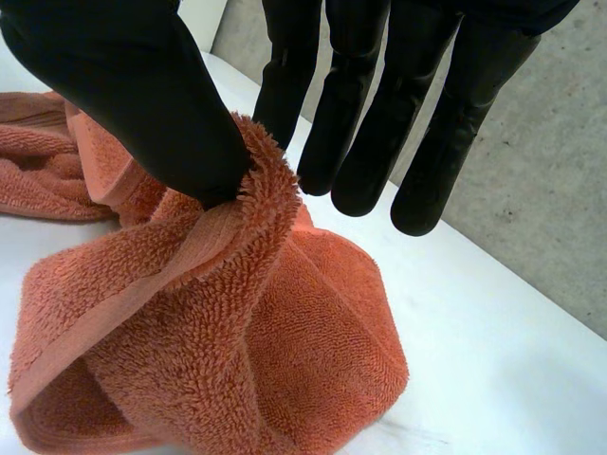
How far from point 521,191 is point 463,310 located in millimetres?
306

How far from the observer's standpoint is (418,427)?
252 mm

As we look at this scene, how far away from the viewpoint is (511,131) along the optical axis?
1.998 ft

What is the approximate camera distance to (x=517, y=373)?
36.6cm

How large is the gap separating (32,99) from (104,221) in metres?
0.17

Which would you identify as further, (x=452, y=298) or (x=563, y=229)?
(x=563, y=229)

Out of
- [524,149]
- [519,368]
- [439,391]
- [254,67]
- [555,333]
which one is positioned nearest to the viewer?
[439,391]

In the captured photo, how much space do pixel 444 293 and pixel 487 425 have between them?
0.551 feet

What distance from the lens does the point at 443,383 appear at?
301 mm

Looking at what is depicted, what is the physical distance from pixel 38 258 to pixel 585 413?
48.9 centimetres

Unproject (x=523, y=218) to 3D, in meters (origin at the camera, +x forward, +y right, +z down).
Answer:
(0.620, 0.372, -0.010)

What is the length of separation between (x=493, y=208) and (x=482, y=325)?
0.30 metres

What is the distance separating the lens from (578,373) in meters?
0.43

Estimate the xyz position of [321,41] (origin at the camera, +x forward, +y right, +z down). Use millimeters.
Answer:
(773, 45, -381)

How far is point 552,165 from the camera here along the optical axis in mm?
584

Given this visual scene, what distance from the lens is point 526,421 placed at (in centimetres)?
31.1

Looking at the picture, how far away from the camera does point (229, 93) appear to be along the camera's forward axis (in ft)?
2.29

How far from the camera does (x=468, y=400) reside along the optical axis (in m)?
0.30

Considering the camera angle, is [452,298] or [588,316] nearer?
[452,298]

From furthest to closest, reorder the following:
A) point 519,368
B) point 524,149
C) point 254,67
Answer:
point 254,67 > point 524,149 > point 519,368

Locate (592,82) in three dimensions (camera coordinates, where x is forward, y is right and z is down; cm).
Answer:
(54.2, 42.7, -20.7)

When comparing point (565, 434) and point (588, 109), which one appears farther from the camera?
point (588, 109)

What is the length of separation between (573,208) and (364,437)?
0.55m
